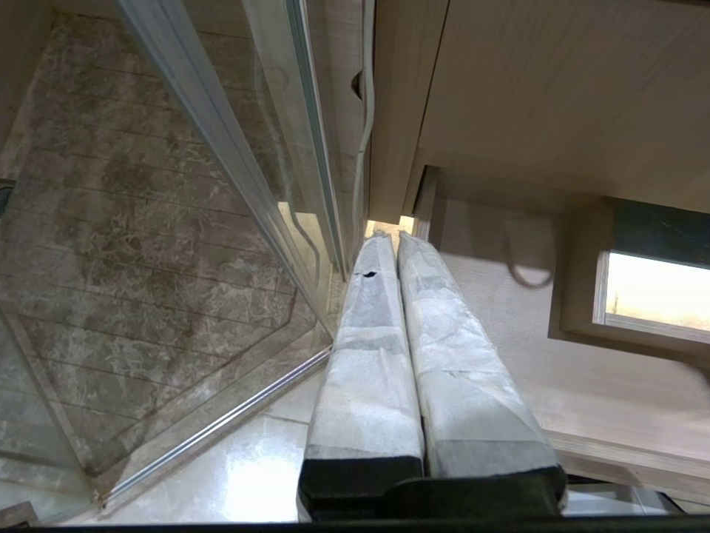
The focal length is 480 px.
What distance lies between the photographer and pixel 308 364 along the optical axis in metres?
0.958

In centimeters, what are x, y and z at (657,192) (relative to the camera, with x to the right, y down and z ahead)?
(37.1, -9.0, 59.2)

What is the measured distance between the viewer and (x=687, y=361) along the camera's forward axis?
75.7cm

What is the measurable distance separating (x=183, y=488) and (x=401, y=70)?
0.873m

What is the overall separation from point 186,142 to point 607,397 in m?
0.994

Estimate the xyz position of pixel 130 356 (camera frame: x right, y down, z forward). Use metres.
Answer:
(-0.465, 0.186, 0.977)

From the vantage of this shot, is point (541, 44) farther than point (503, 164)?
No

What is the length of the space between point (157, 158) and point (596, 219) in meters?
0.917

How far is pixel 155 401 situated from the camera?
95.6 cm

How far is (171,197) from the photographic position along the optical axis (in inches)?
42.22

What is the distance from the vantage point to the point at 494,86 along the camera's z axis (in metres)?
0.445

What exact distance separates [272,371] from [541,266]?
1.808ft

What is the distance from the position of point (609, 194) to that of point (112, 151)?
3.380ft

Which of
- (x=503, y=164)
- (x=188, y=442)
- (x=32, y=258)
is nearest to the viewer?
(x=503, y=164)

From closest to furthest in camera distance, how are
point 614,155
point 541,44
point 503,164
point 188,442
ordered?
point 541,44, point 614,155, point 503,164, point 188,442

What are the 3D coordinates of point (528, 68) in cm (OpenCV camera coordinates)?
(14.8, -17.0, 41.4)

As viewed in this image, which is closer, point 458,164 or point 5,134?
point 458,164

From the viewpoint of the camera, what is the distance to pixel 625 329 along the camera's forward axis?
0.656m

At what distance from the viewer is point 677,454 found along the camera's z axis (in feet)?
2.393

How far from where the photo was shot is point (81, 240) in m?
1.045

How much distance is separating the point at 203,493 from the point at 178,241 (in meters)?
0.521

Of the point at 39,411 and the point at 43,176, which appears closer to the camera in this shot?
the point at 39,411

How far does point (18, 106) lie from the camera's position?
3.752ft
